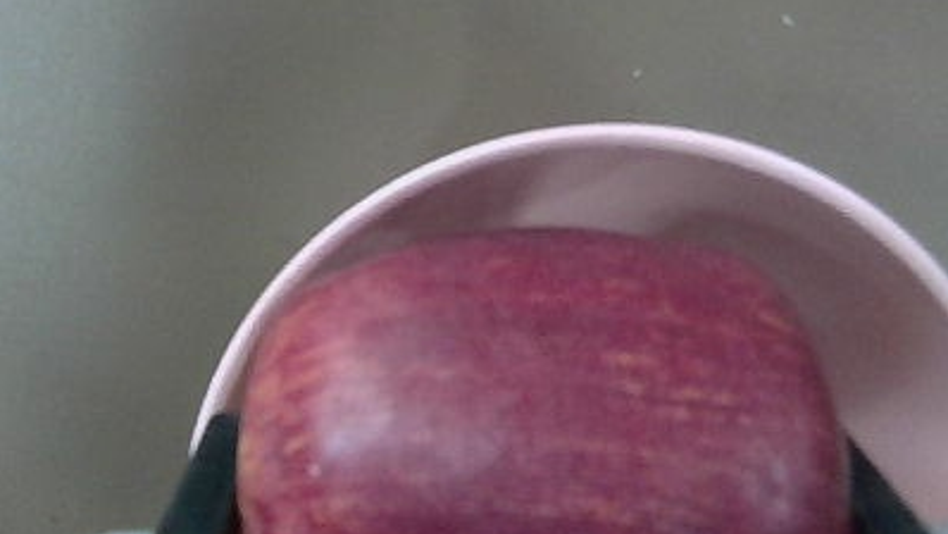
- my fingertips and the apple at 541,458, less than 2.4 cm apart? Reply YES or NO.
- NO
